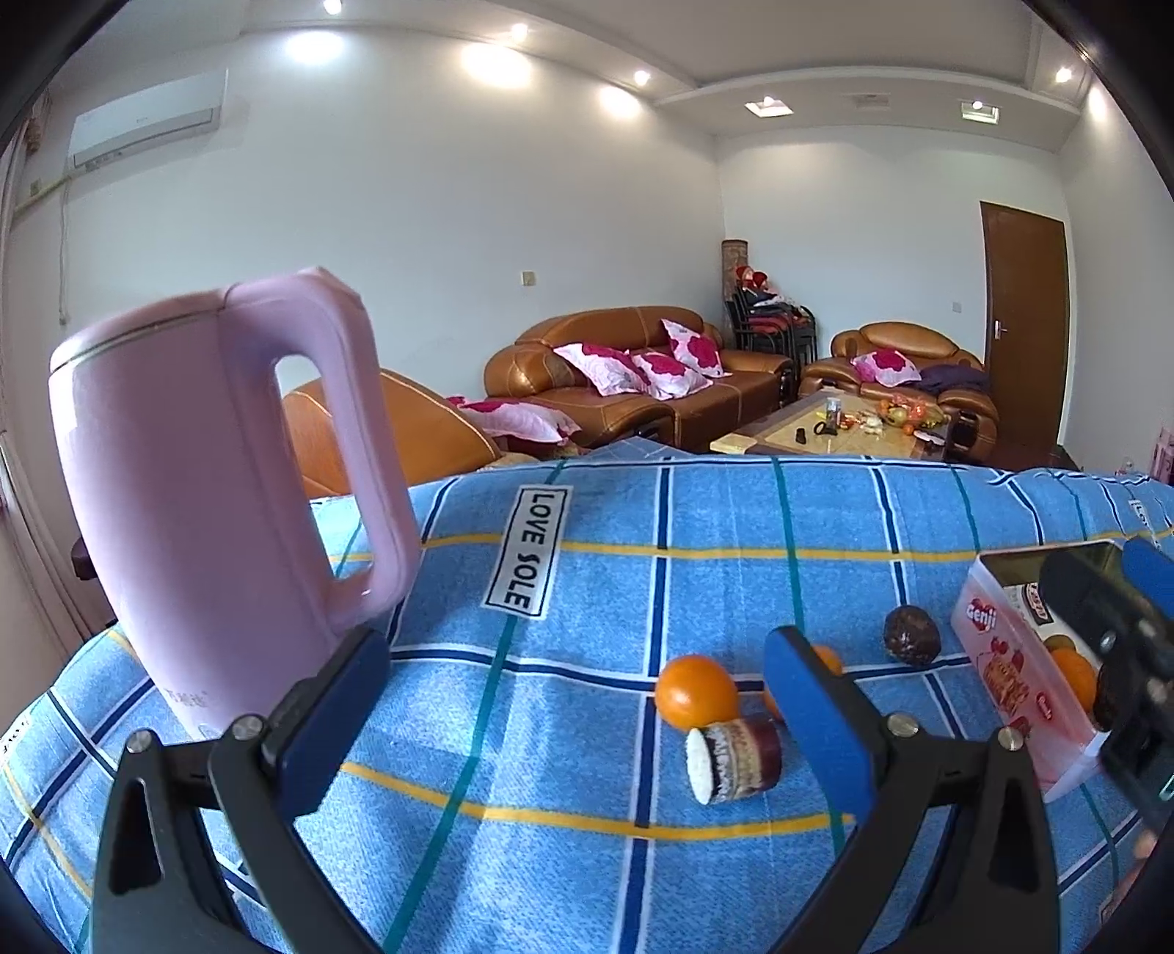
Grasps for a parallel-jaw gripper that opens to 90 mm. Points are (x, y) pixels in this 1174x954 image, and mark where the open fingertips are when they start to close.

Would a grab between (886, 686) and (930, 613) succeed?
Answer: Yes

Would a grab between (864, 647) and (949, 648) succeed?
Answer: Yes

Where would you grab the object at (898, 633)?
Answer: [[866, 623], [950, 669]]

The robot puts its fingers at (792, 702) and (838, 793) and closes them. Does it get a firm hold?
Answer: No

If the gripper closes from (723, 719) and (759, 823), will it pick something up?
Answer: Yes

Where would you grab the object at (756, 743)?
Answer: [[663, 785], [791, 754]]

